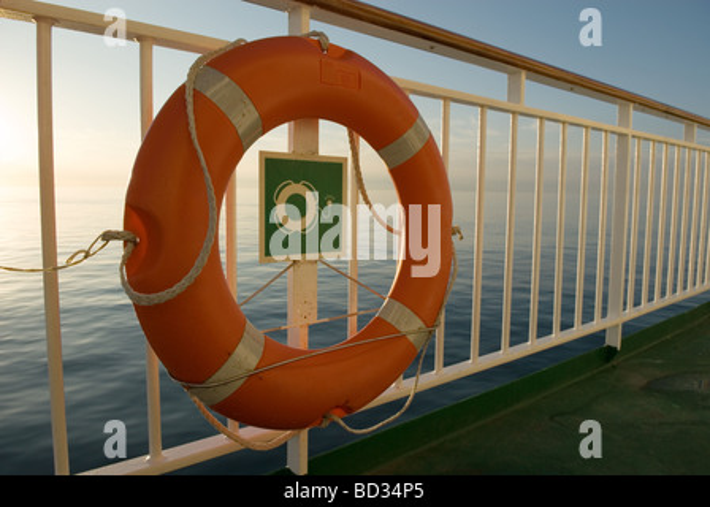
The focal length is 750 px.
Taking its longest dimension, the vertical railing post at x=306, y=266 measures about 98 cm.
Measured from the camera, the green safety sign is 154 cm away.
Measured across, the orange life ring comes to 71 cm.
